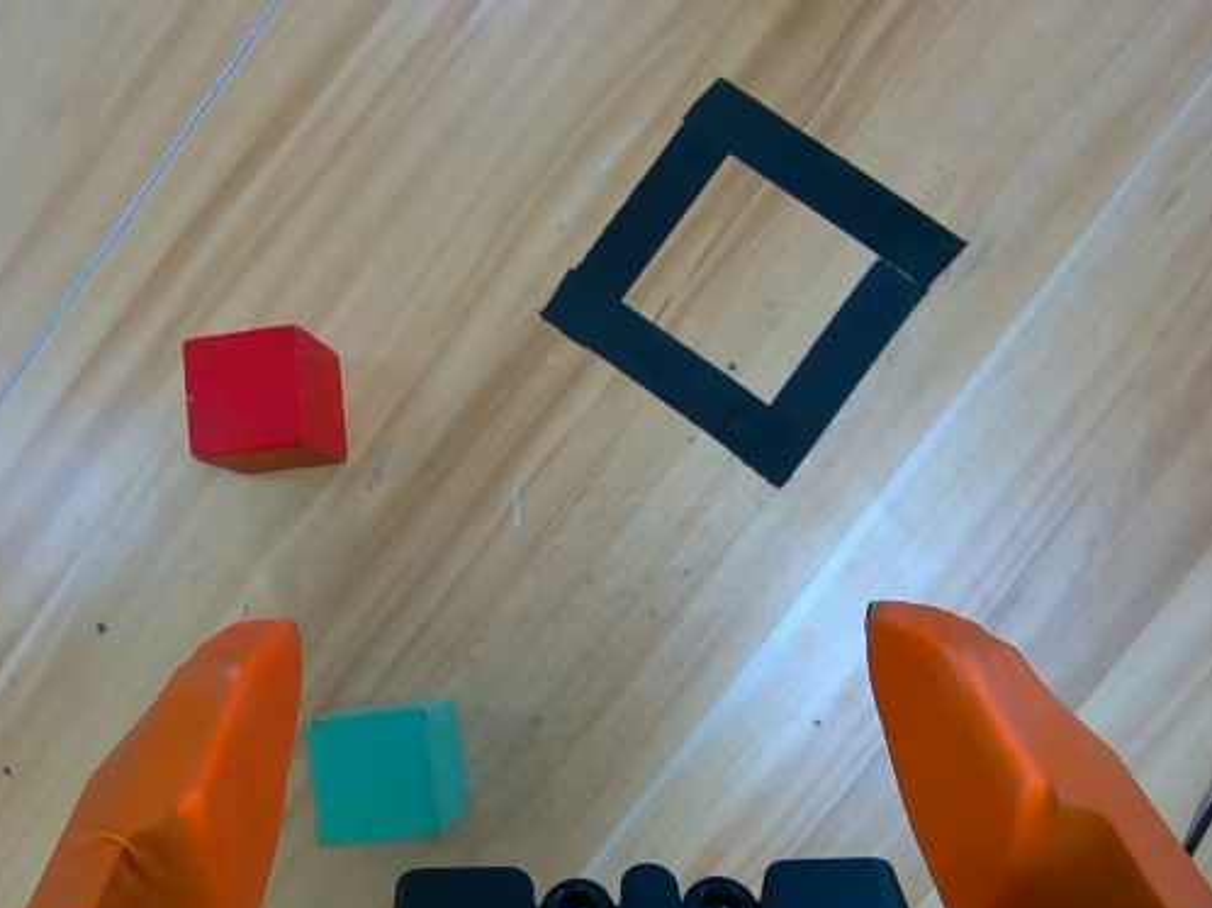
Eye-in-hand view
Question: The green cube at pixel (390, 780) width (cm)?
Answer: 5 cm.

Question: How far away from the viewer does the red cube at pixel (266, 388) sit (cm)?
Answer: 31 cm.

